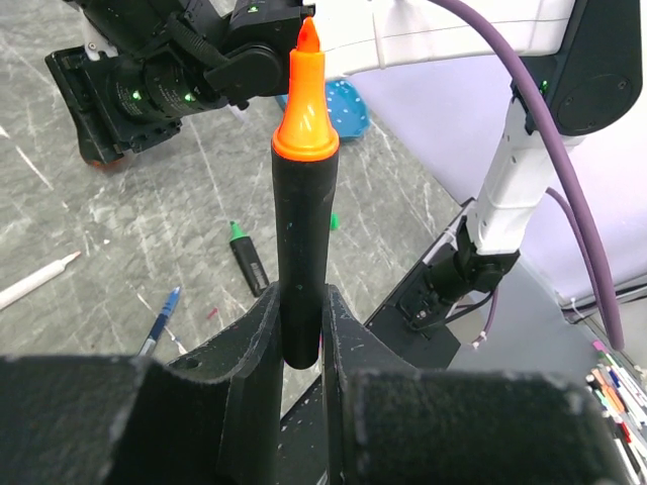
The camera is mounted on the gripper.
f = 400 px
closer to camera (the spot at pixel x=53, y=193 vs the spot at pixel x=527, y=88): the spot at pixel x=527, y=88
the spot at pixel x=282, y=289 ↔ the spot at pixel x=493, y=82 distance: 0.738 m
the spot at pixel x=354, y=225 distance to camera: 0.606 m
